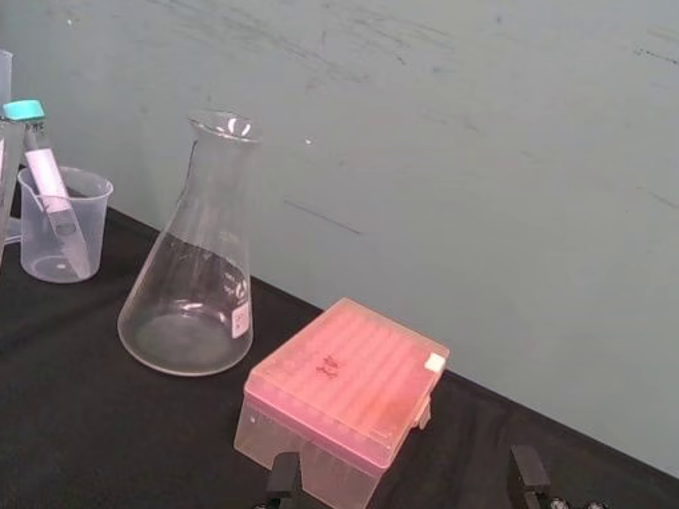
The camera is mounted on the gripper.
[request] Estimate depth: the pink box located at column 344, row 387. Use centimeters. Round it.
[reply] About 28 centimeters from the camera.
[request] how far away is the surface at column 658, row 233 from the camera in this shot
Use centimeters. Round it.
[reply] I'd estimate 56 centimeters.
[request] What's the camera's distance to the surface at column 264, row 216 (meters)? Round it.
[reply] Estimated at 0.76 meters.
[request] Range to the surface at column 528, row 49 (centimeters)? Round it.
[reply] Approximately 56 centimeters.
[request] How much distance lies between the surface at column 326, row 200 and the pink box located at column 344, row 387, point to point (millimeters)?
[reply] Estimated: 457 millimeters.
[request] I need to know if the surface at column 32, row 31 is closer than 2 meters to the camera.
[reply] Yep.
